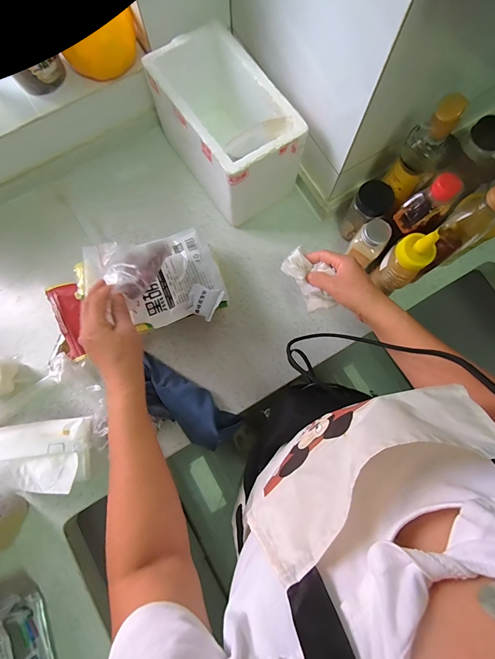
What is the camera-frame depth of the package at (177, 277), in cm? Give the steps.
Edges: (127, 305), (219, 271)
True size parallel to the image plane ≈ 16.3 cm
Size in pixels = sqrt((219 - 127)^2 + (305 - 271)^2) = 98 px
Focal length ≈ 320 px
Distance = focal length * true size / size in pixels = 320 * 16.3 / 98 = 53.2 cm
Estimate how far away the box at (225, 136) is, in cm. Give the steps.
Edges: (173, 38), (287, 194)
True size parallel to the image plane ≈ 34.6 cm
Size in pixels = sqrt((287 - 173)^2 + (194 - 38)^2) = 193 px
Distance = focal length * true size / size in pixels = 320 * 34.6 / 193 = 57.4 cm
